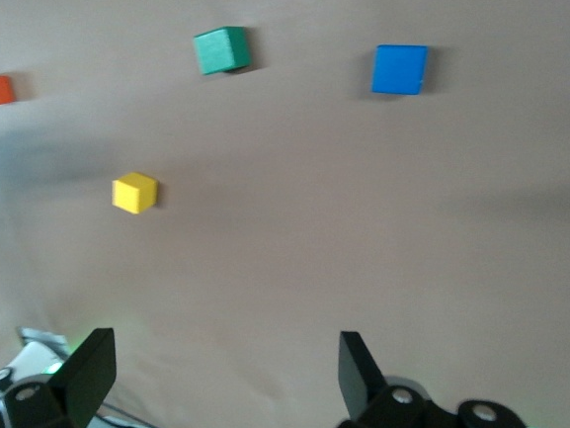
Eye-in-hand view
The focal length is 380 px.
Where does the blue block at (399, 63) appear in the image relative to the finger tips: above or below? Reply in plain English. The blue block at (399, 63) appears above the finger tips in the image.
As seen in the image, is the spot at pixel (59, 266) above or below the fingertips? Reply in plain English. The spot at pixel (59, 266) appears above the fingertips in the image.
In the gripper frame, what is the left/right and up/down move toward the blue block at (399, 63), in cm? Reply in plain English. 16.7 centimeters to the right and 17.8 centimeters up to line up with the blue block at (399, 63).
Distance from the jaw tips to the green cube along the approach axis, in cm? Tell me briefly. 33.8 centimeters.
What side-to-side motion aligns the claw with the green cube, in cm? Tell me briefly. From here, 2.9 centimeters to the left.
